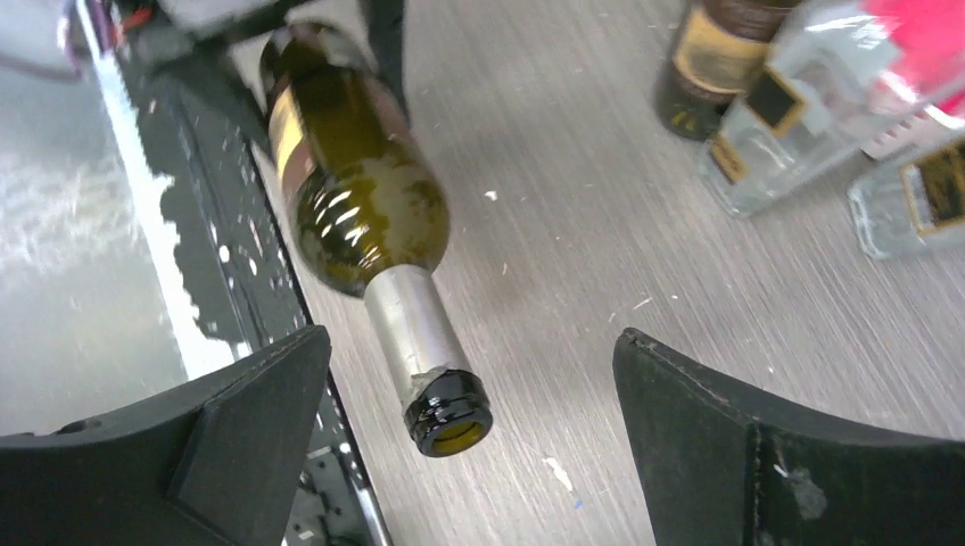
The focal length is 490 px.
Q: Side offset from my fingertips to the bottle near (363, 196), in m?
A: Left by 0.043 m.
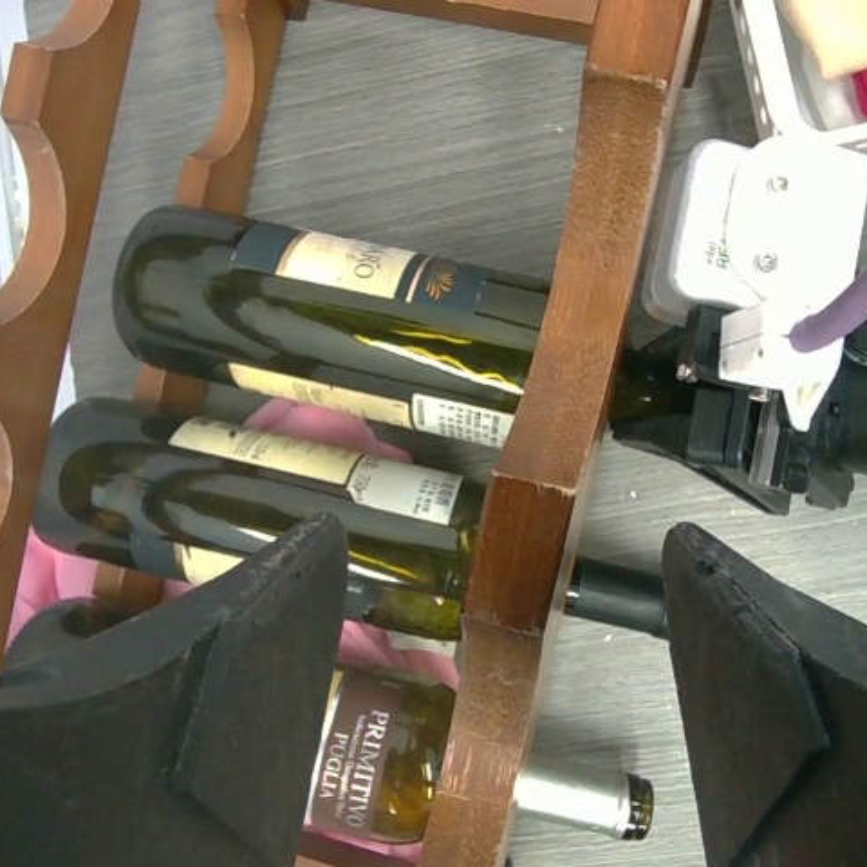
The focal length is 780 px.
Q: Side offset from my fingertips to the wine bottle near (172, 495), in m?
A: Left by 0.141 m.
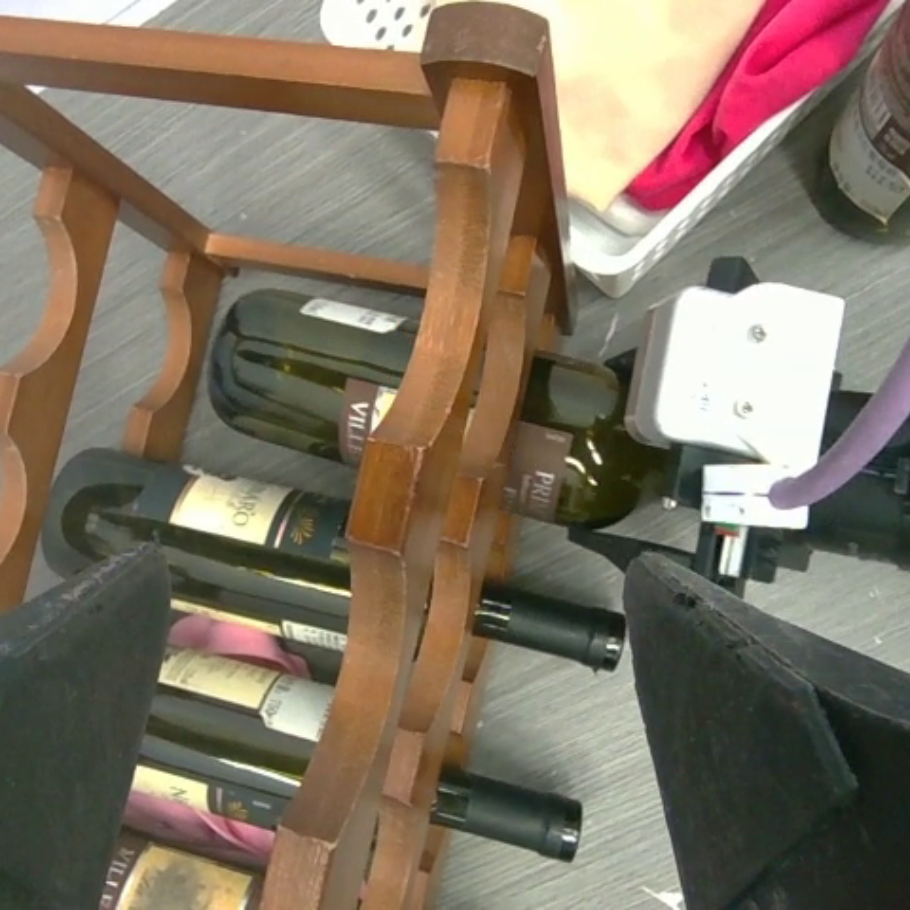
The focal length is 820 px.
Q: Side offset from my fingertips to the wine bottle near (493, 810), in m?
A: Right by 0.044 m.
